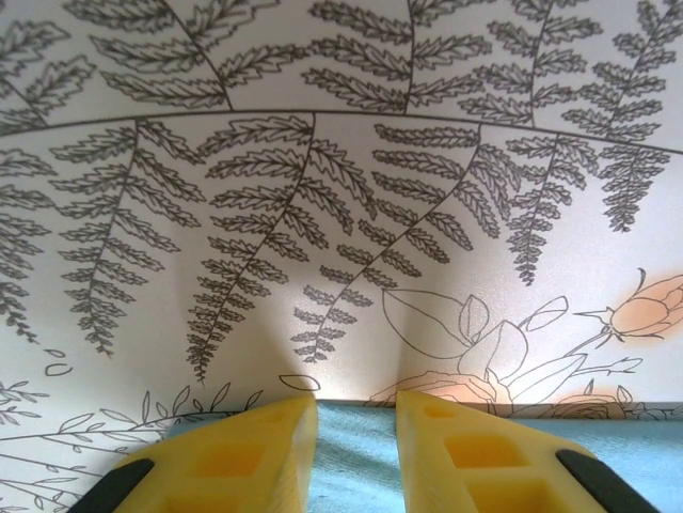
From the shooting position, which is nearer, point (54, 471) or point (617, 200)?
point (617, 200)

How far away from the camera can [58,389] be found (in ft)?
0.27

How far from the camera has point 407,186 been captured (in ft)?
0.22

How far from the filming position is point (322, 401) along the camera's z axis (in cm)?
9.2

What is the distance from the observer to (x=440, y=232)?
0.07 meters

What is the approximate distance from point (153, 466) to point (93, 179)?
4.4 centimetres

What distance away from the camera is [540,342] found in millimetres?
89

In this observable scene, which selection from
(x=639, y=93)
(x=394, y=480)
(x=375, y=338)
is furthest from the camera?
(x=394, y=480)

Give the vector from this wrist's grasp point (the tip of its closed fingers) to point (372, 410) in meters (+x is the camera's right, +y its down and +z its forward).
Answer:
(0.005, 0.001, 0.001)

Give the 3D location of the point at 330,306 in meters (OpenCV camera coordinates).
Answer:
(-0.003, 0.009, 0.078)

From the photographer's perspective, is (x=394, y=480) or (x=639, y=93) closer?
(x=639, y=93)

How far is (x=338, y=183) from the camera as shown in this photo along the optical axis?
0.07 m

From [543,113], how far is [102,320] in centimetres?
8.1

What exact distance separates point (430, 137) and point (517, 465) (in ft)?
0.17

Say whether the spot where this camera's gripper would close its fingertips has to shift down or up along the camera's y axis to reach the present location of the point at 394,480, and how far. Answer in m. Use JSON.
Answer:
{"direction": "down", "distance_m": 0.021}

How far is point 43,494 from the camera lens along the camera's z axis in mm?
98

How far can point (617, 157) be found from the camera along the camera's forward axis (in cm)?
6.8

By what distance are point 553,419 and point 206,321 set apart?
88mm

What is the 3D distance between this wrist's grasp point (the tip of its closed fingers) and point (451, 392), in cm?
2.3

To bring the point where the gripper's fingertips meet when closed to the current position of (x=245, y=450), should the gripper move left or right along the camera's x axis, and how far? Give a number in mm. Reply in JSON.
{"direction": "left", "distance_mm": 19}

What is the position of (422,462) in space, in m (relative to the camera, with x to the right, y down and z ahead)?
(0.012, 0.033, 0.066)

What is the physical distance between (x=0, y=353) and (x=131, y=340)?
0.02 m

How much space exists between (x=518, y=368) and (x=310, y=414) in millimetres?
47

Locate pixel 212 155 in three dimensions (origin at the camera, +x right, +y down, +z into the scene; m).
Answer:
(-0.019, -0.015, 0.061)

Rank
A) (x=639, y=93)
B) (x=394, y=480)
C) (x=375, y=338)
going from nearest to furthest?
(x=639, y=93), (x=375, y=338), (x=394, y=480)

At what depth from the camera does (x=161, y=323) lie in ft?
0.25
